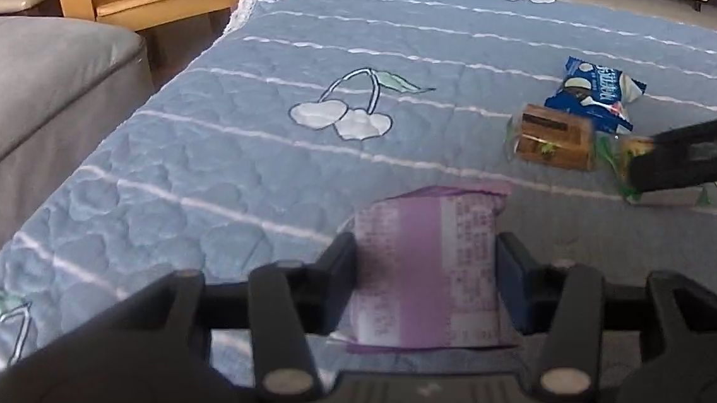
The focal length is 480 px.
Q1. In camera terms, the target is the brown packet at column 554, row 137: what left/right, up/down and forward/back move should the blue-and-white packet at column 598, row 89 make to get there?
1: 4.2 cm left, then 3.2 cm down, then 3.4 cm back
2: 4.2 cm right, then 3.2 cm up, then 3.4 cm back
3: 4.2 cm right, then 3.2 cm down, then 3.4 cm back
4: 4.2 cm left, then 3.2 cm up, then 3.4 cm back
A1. 1

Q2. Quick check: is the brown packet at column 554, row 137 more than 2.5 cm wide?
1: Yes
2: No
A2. 1

